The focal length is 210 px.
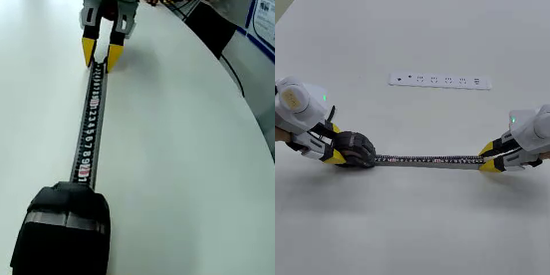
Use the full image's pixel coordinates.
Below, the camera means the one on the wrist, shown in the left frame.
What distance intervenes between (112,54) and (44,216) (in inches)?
11.32

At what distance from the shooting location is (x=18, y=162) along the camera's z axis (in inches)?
7.25

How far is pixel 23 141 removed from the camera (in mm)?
202

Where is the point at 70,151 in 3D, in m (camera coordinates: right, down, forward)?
(-0.069, 0.015, 0.209)

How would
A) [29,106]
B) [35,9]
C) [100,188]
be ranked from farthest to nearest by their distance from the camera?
[35,9], [29,106], [100,188]

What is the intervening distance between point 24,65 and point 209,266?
1.250ft

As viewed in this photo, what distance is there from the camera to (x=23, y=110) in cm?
23.4

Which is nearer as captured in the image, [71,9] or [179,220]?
[179,220]

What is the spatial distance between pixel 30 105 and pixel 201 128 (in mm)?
237

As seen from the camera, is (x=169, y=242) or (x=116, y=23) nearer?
(x=169, y=242)

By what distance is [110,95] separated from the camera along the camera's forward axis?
0.291 metres

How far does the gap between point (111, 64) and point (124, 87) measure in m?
0.046

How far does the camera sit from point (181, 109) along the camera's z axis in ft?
1.038

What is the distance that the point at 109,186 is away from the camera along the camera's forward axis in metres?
0.196

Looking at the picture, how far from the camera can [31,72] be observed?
0.963ft

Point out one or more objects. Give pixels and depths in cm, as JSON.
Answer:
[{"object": "black tape measure case", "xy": [60, 252], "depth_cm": 7.5}]

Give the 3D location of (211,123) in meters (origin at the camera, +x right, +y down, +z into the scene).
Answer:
(0.118, -0.026, 0.317)

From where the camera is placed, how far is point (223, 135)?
1.008ft
